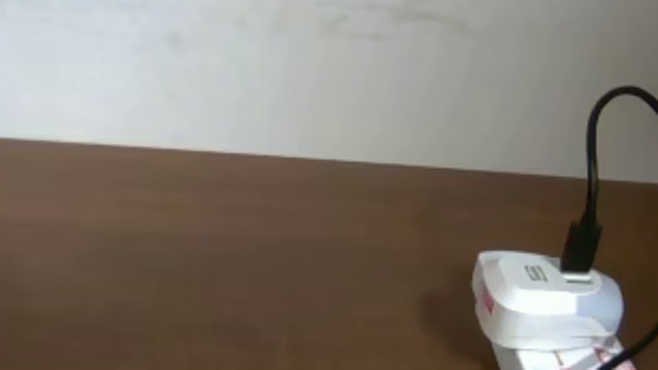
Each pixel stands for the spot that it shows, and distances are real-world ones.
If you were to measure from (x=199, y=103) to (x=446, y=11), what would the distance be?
22.1 centimetres

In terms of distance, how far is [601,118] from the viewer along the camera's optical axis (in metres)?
0.629

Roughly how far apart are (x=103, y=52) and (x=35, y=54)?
5.9 centimetres

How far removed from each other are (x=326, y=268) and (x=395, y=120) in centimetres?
20.2

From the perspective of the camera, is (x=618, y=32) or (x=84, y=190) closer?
(x=84, y=190)

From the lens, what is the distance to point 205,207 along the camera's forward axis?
52.7cm

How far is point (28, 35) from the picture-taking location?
1.874 ft

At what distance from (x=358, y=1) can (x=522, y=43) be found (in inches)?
5.59

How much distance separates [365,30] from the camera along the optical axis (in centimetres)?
58.6

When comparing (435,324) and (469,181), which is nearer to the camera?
(435,324)

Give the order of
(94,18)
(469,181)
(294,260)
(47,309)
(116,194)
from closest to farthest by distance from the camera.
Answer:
(47,309)
(294,260)
(116,194)
(94,18)
(469,181)

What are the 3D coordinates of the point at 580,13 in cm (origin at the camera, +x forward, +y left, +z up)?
(59.0, -20.3, 13.8)

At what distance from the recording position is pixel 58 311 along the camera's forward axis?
38.9 centimetres

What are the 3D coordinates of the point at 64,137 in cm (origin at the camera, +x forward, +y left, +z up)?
(61.2, 23.9, 4.3)

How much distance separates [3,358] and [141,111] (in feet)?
0.987

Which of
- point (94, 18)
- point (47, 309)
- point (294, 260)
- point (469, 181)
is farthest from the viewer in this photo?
point (469, 181)

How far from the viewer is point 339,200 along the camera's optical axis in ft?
1.844

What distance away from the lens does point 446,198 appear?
1.911ft

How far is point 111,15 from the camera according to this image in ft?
1.864

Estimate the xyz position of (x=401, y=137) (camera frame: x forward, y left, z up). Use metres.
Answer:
(0.628, -0.063, 0.041)

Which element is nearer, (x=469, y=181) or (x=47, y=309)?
(x=47, y=309)

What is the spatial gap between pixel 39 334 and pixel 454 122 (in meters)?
0.397

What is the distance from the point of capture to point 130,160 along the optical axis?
23.28 inches
